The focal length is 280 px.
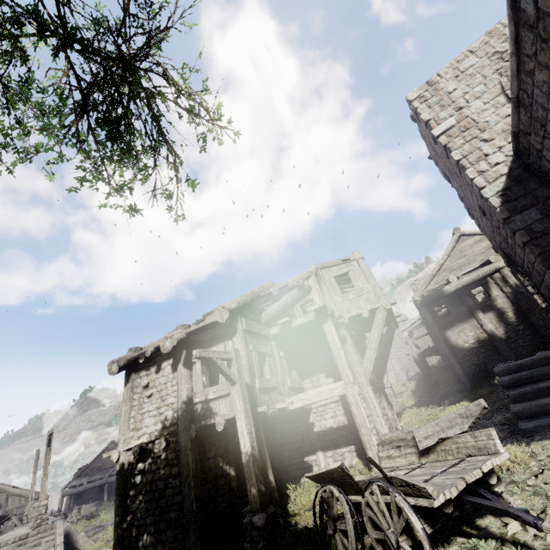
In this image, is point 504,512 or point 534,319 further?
point 534,319

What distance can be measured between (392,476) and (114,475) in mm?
42827

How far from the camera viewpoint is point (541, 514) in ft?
12.3

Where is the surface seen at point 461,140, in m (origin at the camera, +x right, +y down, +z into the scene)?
(6.11, -4.42, 9.03)

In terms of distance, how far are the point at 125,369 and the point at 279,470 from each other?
294 inches

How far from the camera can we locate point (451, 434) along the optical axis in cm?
455

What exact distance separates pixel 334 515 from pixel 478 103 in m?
12.0

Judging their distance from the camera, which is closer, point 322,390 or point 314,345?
point 322,390

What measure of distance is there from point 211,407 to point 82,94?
8559mm

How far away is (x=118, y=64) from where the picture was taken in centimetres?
216

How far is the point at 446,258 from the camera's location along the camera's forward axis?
18594mm

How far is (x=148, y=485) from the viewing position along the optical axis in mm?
8328

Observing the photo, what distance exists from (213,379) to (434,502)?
40.6ft

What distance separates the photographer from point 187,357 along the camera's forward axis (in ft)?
31.3

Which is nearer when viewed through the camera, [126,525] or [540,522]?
[540,522]

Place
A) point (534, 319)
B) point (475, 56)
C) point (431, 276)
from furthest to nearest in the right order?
point (431, 276) → point (534, 319) → point (475, 56)

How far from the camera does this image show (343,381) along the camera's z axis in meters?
9.41

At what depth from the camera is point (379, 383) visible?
14117 millimetres

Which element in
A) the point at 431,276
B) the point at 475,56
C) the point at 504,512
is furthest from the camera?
the point at 431,276

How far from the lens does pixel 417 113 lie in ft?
33.9

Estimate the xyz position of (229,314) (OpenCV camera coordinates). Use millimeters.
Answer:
(-1451, 1257, 8844)

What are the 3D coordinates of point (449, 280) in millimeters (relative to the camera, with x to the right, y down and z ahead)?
(10362, 333, 16375)

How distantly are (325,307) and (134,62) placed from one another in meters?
9.28
